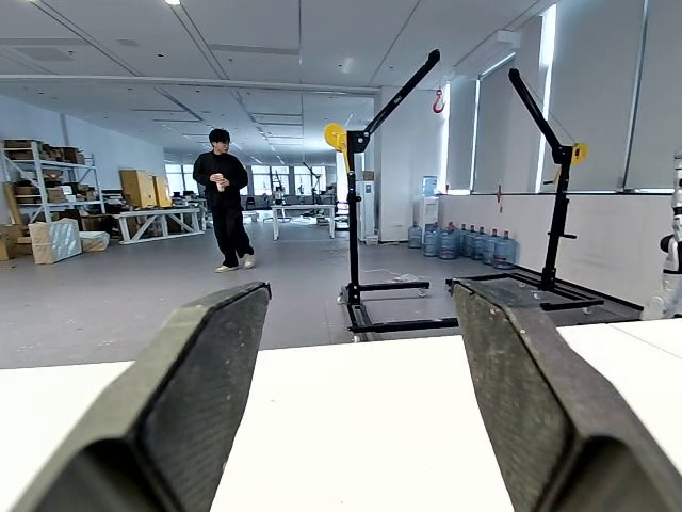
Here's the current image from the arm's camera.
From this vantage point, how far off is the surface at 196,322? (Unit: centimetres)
6.8 cm.
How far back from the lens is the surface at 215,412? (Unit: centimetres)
7.0 cm.
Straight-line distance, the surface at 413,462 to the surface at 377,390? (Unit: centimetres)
10.3 cm.
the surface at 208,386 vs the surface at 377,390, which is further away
The surface at 377,390.
